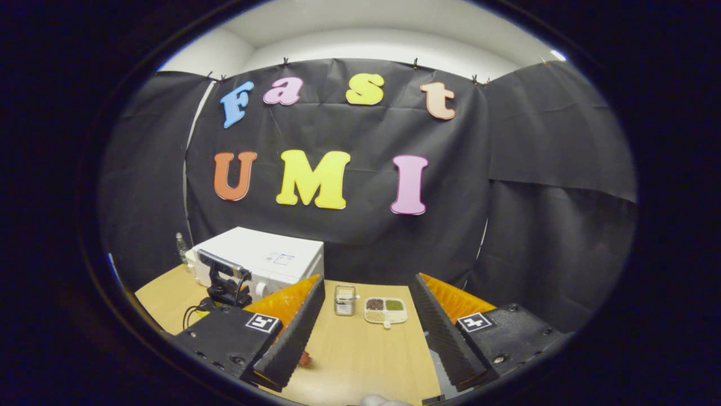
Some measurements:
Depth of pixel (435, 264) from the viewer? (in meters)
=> About 0.855 m
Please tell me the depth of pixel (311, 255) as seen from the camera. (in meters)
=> About 0.561 m
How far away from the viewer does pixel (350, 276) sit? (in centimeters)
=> About 90.2 cm
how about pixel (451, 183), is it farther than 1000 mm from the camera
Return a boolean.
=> False
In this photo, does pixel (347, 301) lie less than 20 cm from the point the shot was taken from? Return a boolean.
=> False
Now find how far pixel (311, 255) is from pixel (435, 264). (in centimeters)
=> About 64.6 cm
